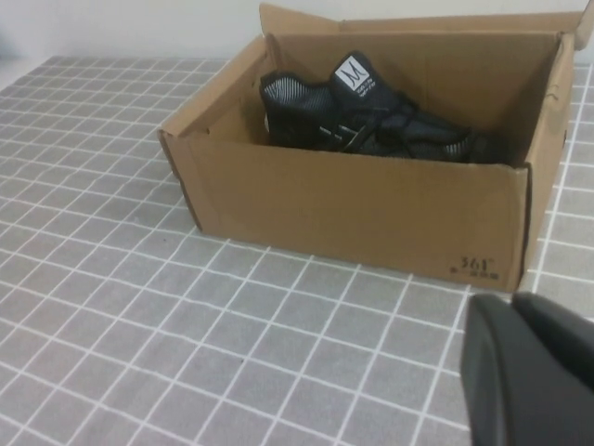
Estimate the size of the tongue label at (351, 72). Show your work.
True size: about 2.8 cm
Edges: (342, 63), (362, 83)
Size in pixels = sqrt((362 - 342)^2 + (83 - 63)^2) = 28 px
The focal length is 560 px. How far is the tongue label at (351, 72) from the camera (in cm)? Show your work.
Depth = focal length * true size / size in pixels = 560 * 2.8 / 28 = 56.0 cm
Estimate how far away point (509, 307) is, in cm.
10.7
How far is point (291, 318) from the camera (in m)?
0.479
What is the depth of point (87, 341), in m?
0.506
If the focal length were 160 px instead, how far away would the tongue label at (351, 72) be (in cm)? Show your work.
Depth = focal length * true size / size in pixels = 160 * 2.8 / 28 = 16.0 cm
